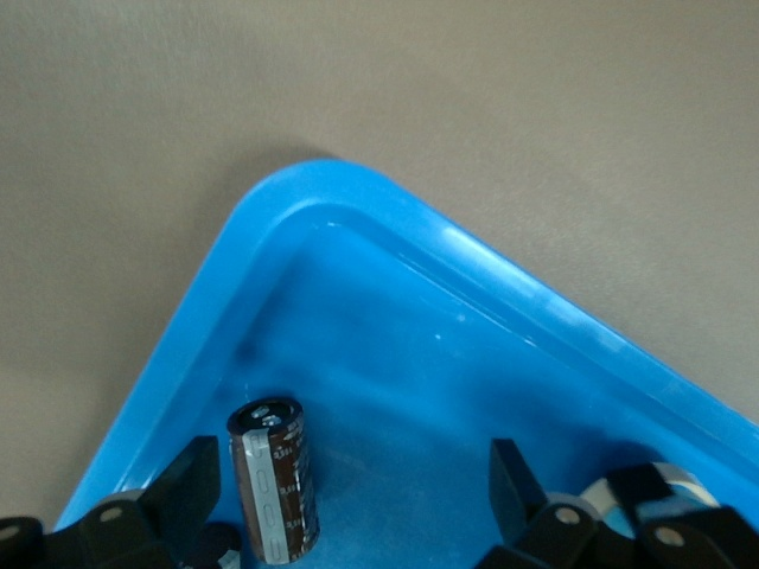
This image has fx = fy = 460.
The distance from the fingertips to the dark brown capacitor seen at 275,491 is 0.034 metres.
